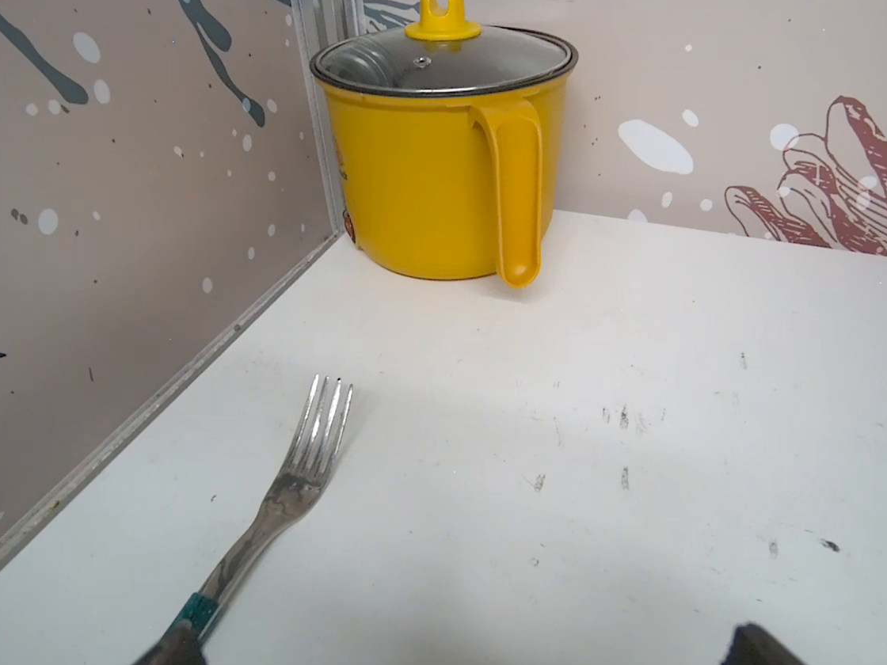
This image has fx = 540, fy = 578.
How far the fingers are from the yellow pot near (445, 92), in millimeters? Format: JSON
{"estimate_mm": 262}
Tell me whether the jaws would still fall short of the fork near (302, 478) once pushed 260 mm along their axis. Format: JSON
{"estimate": false}
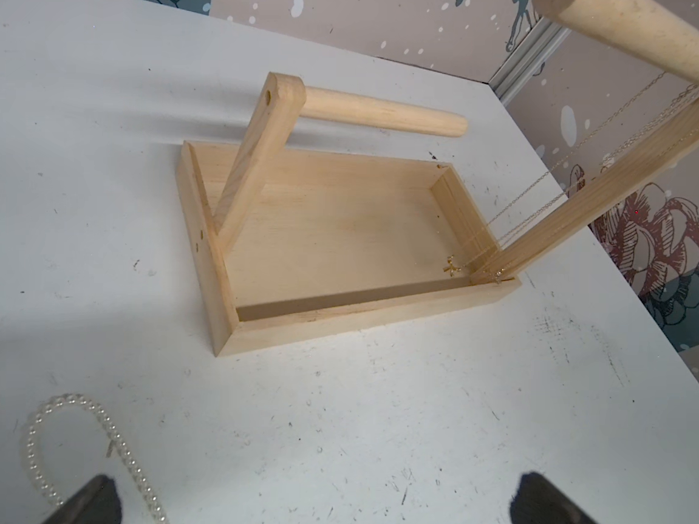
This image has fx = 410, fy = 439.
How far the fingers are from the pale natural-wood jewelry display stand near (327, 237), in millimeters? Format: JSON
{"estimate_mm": 285}
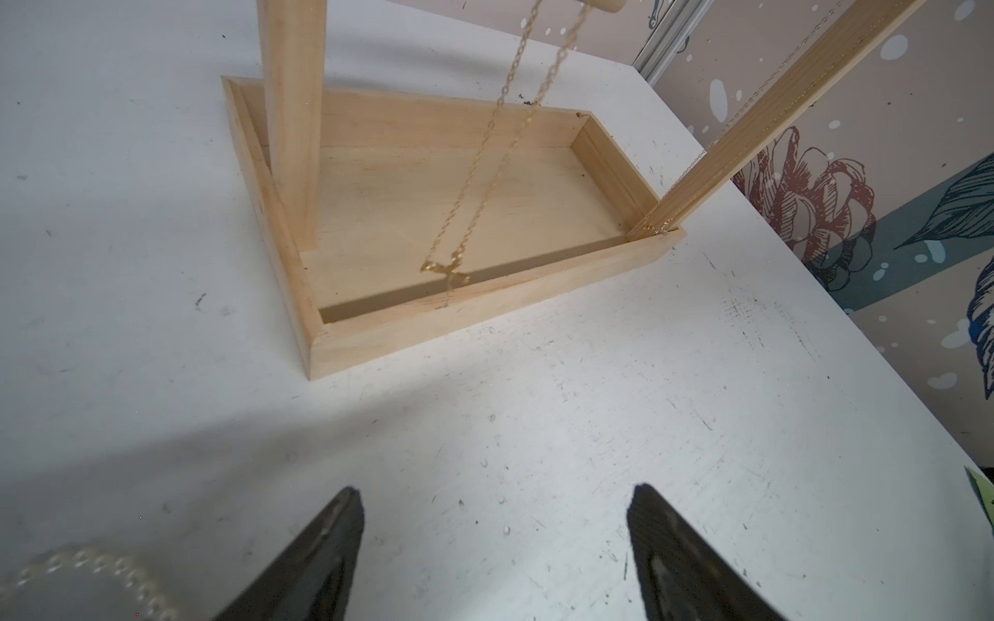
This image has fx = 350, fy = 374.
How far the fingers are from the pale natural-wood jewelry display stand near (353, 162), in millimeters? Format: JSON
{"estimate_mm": 216}
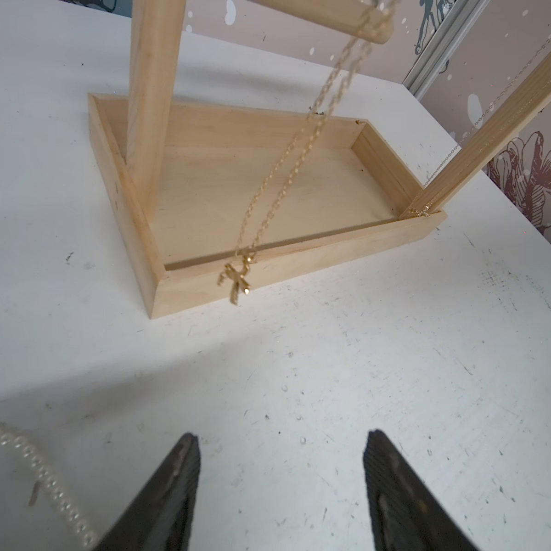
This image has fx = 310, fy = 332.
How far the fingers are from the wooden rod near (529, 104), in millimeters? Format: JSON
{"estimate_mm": 295}
